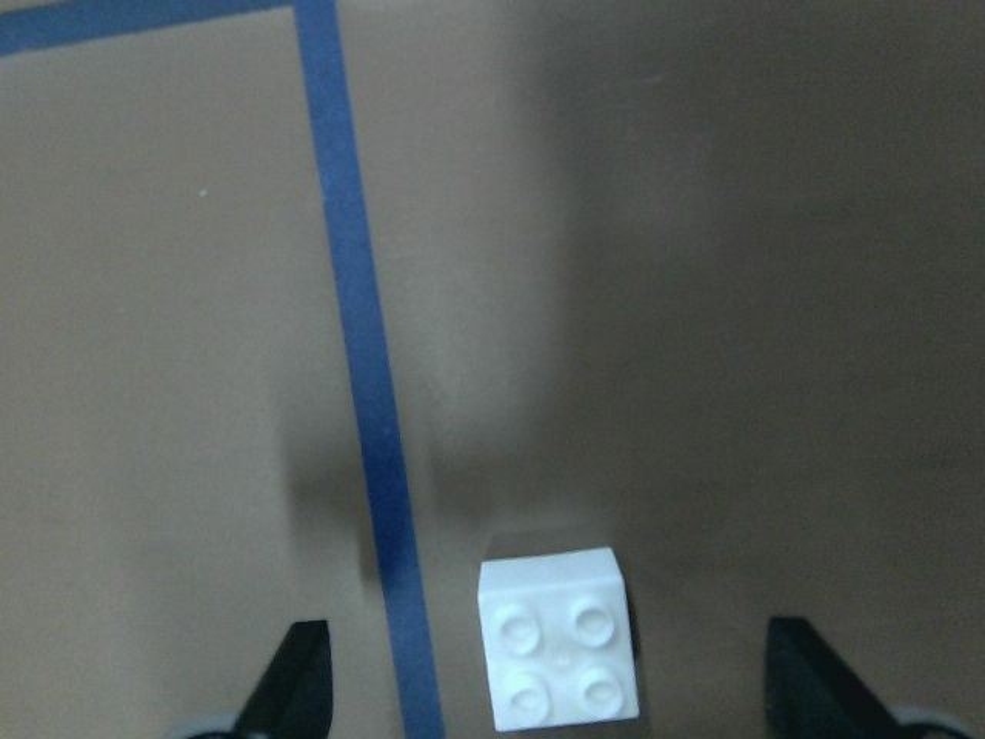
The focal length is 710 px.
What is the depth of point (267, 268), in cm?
18.0
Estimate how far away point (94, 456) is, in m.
0.187
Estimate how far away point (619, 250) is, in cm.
17.5
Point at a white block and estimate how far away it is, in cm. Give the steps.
Location: (551, 611)
Edge pixels: (485, 648), (629, 631)
Size in the image = sqrt((629 - 485)**2 + (648 - 631)**2) = 145 px
Actual size ~ 3.3 cm
Distance from the camera = focal length * actual size / size in the image = 710 * 3.3 / 145 = 16.2 cm
